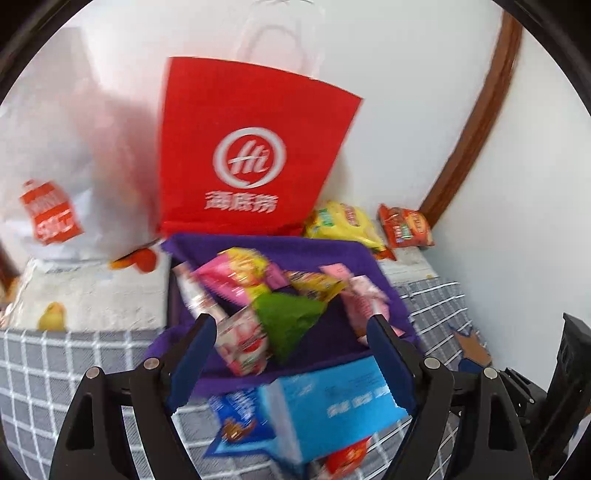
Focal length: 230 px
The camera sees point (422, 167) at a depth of 20 in.
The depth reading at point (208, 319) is 4 in.
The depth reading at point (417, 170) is 20 in.
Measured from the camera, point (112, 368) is 7 in away.
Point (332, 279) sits 11 in from the camera.
